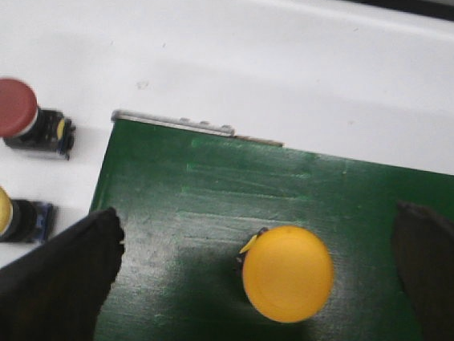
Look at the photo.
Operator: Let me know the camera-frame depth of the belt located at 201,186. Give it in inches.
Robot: about 9.6 in
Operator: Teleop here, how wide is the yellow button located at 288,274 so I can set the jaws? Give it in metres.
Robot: about 0.038 m
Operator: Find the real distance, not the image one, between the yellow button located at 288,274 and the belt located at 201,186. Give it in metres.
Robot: about 0.100 m
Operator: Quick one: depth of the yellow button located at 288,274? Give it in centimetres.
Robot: about 15.8 cm
